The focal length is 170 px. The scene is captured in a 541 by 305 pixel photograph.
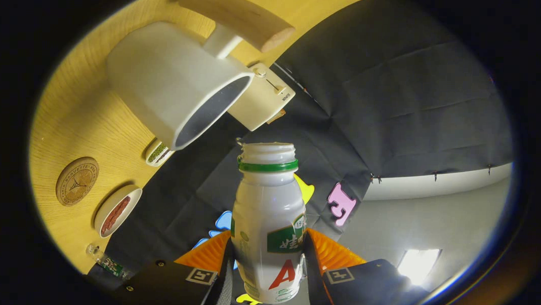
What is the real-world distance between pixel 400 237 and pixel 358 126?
6.592ft

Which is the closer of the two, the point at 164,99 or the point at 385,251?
the point at 164,99

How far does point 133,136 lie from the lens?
0.645ft

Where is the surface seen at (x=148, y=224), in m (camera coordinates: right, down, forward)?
(-0.551, 0.352, 0.524)

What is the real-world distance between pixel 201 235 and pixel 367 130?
1356 millimetres

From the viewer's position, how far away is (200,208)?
26.26 inches

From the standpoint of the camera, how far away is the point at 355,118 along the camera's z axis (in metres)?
1.113

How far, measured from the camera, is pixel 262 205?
95 millimetres

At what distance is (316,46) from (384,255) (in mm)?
2687

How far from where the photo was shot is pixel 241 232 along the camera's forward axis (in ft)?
0.322

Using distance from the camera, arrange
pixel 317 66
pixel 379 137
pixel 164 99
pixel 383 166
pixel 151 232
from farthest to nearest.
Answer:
pixel 383 166 > pixel 379 137 > pixel 317 66 > pixel 151 232 > pixel 164 99

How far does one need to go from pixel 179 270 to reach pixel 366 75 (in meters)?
1.147

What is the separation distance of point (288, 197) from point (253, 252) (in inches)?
2.01

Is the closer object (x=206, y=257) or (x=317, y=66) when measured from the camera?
(x=206, y=257)

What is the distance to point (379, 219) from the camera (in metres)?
1.989

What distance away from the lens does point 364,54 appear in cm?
66.6

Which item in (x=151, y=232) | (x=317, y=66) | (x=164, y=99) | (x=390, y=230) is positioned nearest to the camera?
(x=164, y=99)

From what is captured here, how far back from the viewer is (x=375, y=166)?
139.3 cm

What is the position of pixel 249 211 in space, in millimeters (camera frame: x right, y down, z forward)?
(-13, 41, 97)

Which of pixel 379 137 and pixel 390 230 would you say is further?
pixel 390 230

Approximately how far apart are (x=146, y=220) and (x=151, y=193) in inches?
5.89

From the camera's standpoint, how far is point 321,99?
3.668 feet

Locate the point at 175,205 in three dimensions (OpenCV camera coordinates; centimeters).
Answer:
(-42.1, 26.2, 61.3)
